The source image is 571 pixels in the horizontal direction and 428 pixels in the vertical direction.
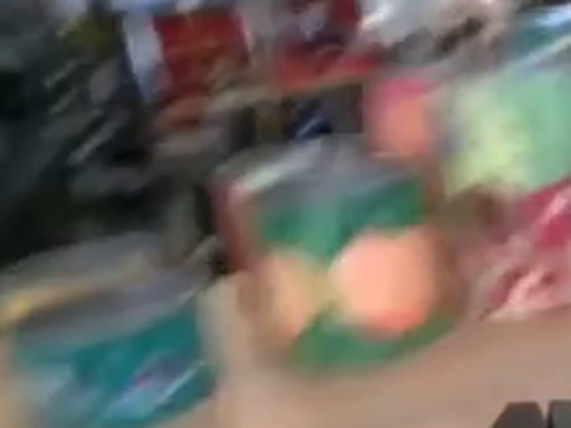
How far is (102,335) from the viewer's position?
28.1 cm

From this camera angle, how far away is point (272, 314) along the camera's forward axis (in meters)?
0.311

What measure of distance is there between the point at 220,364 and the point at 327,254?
72mm

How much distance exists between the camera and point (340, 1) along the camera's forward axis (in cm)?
450.1

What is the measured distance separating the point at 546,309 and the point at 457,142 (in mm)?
71

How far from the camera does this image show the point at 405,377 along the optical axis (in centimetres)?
28.0

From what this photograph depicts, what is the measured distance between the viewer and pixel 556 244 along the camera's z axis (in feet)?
0.972

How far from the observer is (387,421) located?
0.263 m

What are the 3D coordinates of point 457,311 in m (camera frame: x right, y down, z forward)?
(0.066, 0.037, 0.317)

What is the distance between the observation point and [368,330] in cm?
29.0

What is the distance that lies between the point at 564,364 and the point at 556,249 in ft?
0.144

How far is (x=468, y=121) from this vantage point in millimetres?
301

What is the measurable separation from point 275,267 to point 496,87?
100mm

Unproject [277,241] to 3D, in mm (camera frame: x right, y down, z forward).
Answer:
(-2, 10, 295)

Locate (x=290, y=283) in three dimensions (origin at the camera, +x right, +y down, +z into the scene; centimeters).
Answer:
(0.3, 2.4, 29.6)

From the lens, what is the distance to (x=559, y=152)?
0.289 m

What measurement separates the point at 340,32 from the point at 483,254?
4.328 metres
